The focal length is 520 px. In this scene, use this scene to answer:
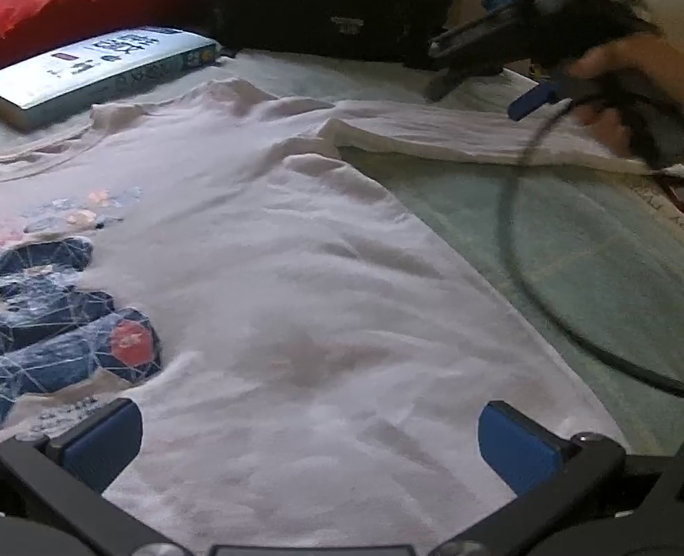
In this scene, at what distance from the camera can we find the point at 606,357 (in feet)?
0.843

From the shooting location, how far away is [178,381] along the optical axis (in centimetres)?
21.1

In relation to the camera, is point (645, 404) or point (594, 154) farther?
point (594, 154)

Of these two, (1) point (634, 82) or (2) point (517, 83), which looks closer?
(1) point (634, 82)

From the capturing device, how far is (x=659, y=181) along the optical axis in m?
0.461

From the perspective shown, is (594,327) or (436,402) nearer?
(436,402)

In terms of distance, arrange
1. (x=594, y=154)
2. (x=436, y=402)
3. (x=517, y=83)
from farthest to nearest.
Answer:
(x=517, y=83)
(x=594, y=154)
(x=436, y=402)

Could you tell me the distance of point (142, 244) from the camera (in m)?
0.279

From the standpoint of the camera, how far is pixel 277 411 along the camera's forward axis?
0.205 m

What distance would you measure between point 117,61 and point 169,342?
436mm

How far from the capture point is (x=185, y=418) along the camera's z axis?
197 millimetres

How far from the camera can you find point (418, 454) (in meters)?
0.196

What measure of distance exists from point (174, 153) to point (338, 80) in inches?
10.47

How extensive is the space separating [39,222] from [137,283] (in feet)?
0.315

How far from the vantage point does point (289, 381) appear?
0.714 feet

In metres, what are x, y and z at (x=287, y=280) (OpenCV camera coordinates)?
(-0.028, 0.001, 0.266)

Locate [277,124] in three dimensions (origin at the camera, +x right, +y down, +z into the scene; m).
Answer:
(-0.052, -0.126, 0.412)

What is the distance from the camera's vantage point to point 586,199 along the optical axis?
39.8 centimetres

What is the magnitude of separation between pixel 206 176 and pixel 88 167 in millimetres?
99

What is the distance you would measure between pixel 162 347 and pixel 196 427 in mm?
49

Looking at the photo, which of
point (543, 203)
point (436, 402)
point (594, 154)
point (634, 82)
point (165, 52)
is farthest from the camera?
point (165, 52)

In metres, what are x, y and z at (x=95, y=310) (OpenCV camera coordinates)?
(-0.122, 0.016, 0.238)

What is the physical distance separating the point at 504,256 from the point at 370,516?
0.637 feet
